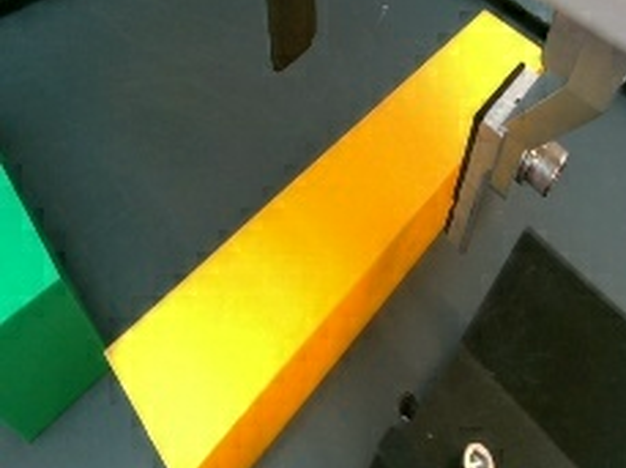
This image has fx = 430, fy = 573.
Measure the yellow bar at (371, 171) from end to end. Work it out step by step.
Physical span ≈ 19.6 cm
Opposite edges: (154, 440), (494, 19)
Apparent span = sqrt((494 - 154)^2 + (440 - 19)^2) = 541 px
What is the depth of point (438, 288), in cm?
17.8
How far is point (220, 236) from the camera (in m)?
0.183
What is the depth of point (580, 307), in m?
0.140
